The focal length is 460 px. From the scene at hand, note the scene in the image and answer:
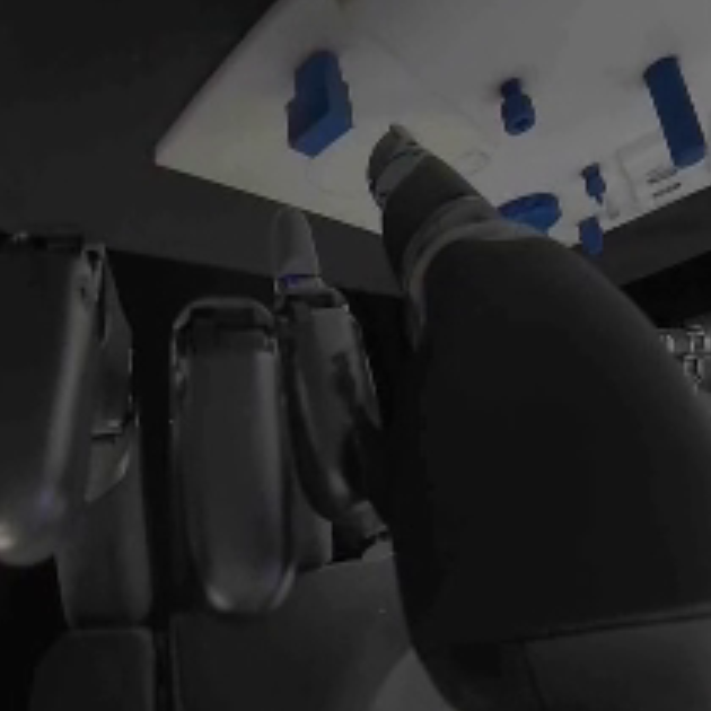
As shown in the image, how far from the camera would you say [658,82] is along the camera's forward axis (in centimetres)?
15.0

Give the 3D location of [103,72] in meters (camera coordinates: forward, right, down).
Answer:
(0.145, -0.097, -0.082)

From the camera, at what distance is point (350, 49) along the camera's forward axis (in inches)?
5.92

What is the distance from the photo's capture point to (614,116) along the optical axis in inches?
7.58

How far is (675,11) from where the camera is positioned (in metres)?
0.125

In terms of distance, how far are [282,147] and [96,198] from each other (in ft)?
0.347

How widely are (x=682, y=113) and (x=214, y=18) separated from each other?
184 millimetres

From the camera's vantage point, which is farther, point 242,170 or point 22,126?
point 242,170

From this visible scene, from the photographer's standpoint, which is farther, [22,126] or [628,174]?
[628,174]

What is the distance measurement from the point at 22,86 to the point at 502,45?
0.598ft

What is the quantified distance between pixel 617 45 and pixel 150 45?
0.179 m

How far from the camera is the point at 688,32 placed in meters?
0.135

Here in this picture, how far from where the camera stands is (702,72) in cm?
17.7

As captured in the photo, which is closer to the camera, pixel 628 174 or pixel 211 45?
pixel 211 45

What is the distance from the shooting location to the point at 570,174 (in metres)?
0.267

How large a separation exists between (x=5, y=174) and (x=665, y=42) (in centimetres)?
30.1

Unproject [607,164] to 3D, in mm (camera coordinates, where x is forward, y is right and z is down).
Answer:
(267, 170, -101)

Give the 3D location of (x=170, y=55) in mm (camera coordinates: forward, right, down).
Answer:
(146, -70, -86)

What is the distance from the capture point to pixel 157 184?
0.219 meters

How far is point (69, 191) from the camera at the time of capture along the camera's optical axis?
0.204 metres

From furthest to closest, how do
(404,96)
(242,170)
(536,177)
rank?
(536,177), (242,170), (404,96)

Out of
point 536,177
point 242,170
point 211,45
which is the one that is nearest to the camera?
point 211,45

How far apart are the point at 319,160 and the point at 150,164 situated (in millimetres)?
84
